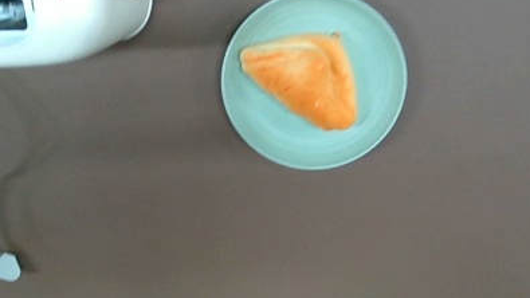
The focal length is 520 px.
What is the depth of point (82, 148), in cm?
62.0
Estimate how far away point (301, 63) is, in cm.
52.8
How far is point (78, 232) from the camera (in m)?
0.66
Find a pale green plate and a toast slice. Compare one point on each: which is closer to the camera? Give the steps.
Pale green plate: at (271, 129), depth ≈ 59.4 cm
Toast slice: at (303, 69), depth ≈ 52.8 cm
Compare the depths: 52.8 < 59.4
Closer: toast slice
